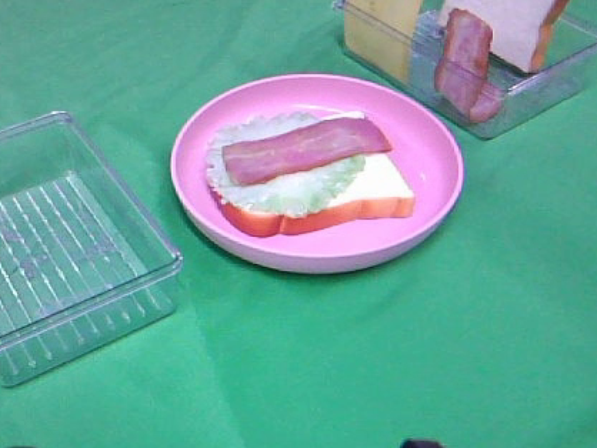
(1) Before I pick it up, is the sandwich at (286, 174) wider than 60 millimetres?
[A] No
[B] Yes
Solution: B
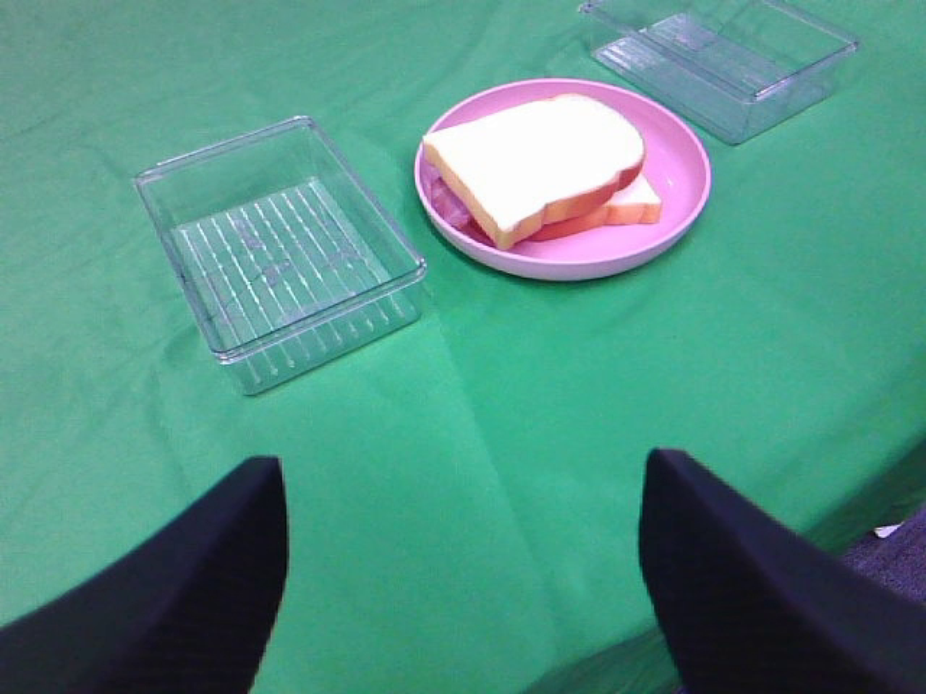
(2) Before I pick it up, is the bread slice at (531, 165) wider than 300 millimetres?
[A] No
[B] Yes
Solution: A
